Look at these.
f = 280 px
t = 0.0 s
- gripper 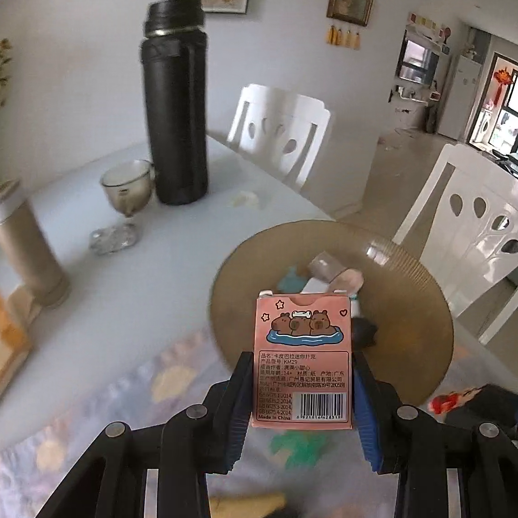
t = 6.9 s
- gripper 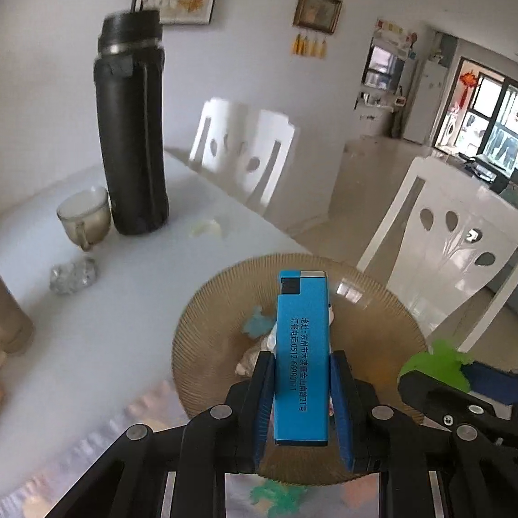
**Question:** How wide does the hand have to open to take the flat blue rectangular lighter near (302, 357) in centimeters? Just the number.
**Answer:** 2.1

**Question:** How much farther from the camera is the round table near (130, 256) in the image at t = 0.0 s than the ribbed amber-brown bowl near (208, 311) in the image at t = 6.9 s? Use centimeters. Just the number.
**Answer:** 9.6

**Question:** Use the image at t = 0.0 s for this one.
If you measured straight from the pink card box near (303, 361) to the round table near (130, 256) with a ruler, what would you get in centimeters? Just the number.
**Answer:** 39.6

